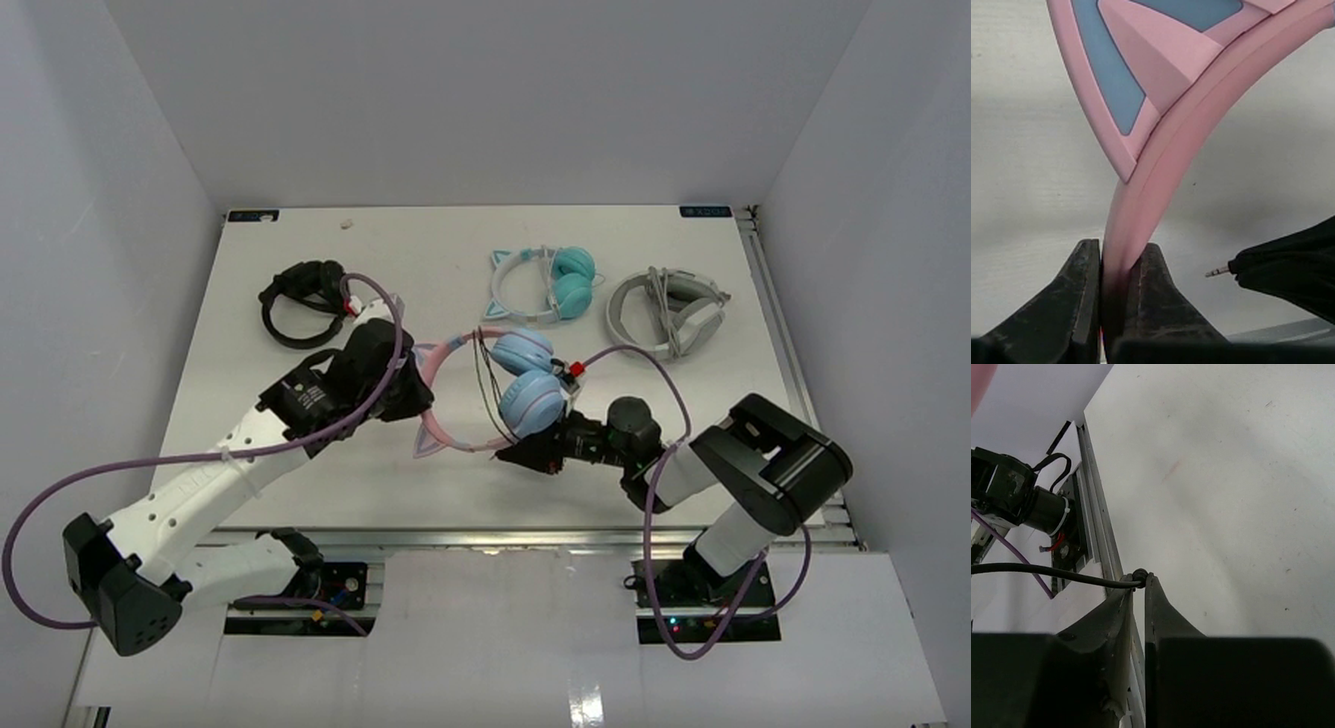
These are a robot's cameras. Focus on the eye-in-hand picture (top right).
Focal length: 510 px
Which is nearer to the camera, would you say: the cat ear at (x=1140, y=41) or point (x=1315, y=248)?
The cat ear at (x=1140, y=41).

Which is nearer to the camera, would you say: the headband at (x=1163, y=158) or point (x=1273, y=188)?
The headband at (x=1163, y=158).

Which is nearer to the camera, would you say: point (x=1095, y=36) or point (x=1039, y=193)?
Point (x=1095, y=36).

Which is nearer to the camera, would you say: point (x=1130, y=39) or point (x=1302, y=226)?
Point (x=1130, y=39).

